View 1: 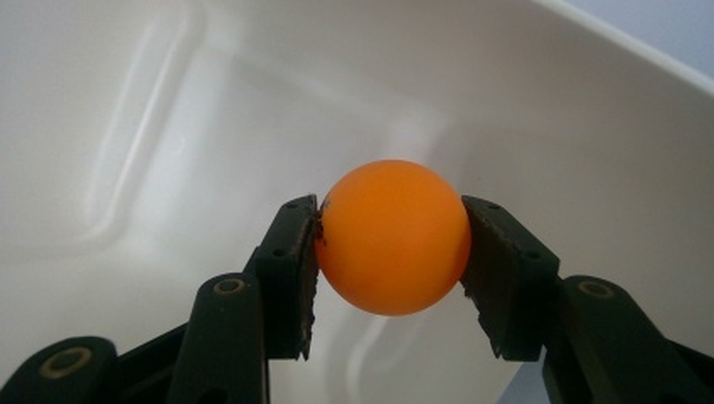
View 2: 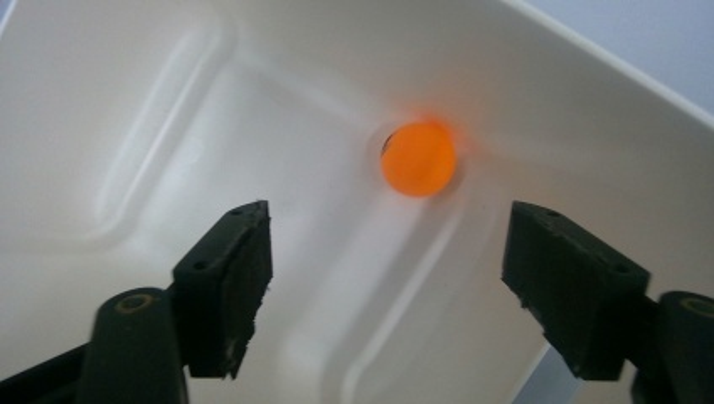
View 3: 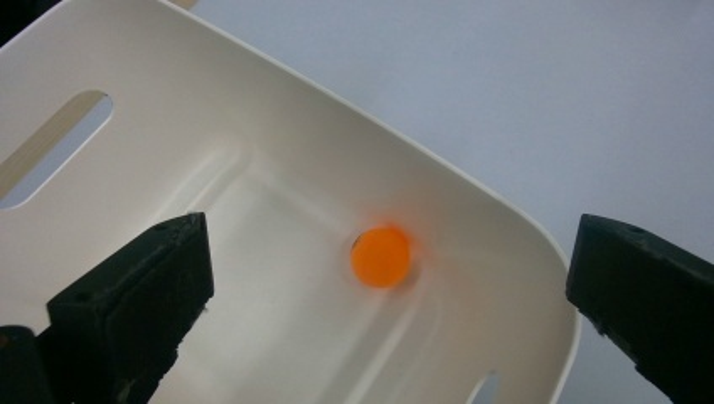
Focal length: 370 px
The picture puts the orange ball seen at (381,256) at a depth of 0.251 m.
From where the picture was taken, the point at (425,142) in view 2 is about 0.201 m away.
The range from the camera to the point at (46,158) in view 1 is 0.200 m.
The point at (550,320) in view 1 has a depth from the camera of 0.072 m.
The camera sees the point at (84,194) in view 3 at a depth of 0.234 m.
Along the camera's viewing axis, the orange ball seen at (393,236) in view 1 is 0.082 m out.
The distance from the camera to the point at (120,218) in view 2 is 0.239 m.
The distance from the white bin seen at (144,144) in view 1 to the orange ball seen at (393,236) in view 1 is 0.209 m.
